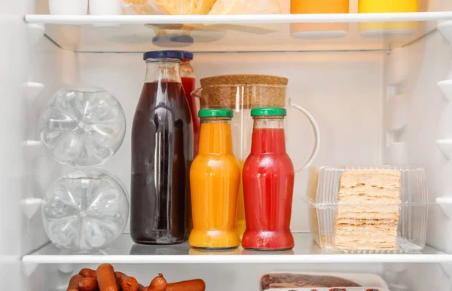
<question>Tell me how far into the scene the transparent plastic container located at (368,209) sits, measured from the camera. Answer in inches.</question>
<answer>45.8</answer>
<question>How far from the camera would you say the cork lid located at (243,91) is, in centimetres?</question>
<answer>123.5</answer>
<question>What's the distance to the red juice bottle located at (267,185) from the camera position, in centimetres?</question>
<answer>116.4</answer>
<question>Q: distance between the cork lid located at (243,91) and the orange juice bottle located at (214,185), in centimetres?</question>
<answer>14.9</answer>
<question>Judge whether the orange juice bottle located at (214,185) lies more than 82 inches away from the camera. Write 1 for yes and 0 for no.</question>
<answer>0</answer>
